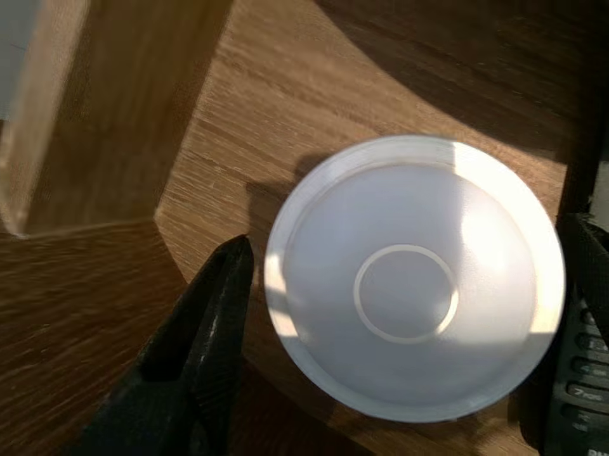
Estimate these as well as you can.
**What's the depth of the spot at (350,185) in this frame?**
9.1 centimetres

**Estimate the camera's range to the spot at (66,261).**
14.1 centimetres

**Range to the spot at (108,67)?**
12.9 centimetres

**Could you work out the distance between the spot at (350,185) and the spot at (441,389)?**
5.7 centimetres

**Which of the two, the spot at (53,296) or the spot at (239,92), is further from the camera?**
The spot at (239,92)

